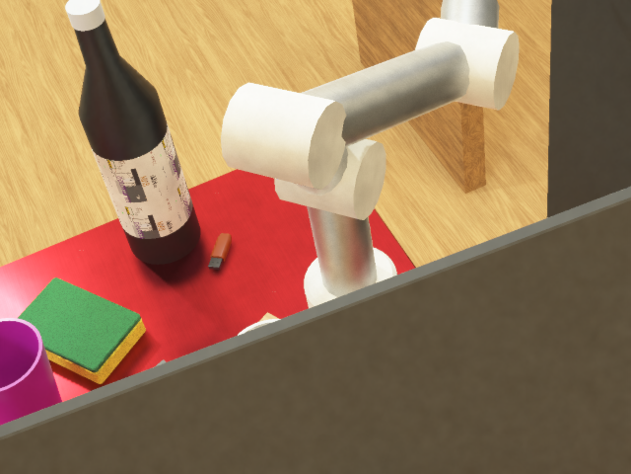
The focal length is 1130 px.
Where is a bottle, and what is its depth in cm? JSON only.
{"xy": [132, 144], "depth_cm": 104.0}
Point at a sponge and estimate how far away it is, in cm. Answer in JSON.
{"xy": [83, 329], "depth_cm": 108.7}
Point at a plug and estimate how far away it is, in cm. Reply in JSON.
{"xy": [220, 251], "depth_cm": 115.1}
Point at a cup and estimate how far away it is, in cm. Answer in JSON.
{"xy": [16, 363], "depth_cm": 103.5}
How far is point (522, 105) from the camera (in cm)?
262.7
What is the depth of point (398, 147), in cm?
259.0
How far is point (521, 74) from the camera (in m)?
2.697
